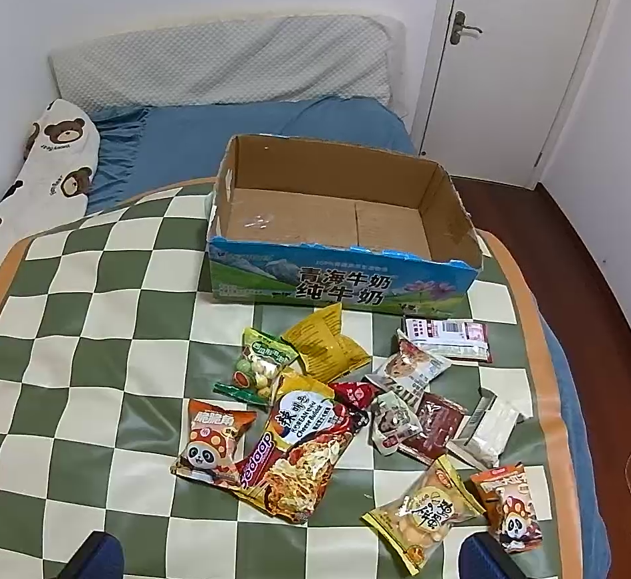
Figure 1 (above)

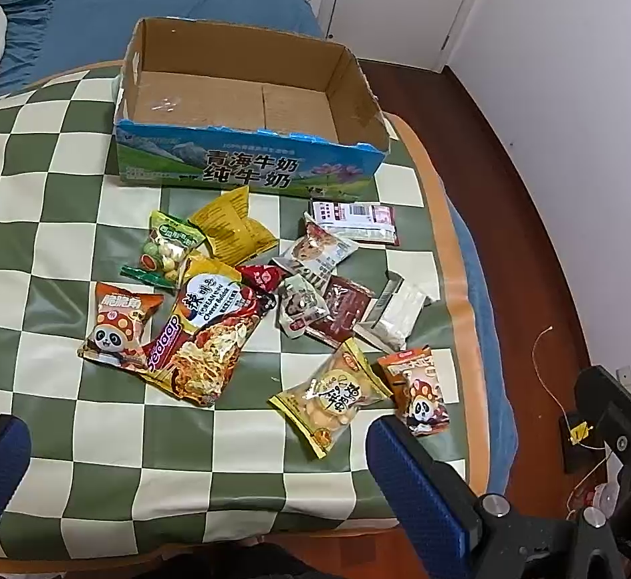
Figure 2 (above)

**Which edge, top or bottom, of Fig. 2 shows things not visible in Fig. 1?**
bottom

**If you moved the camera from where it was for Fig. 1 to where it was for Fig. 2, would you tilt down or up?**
down

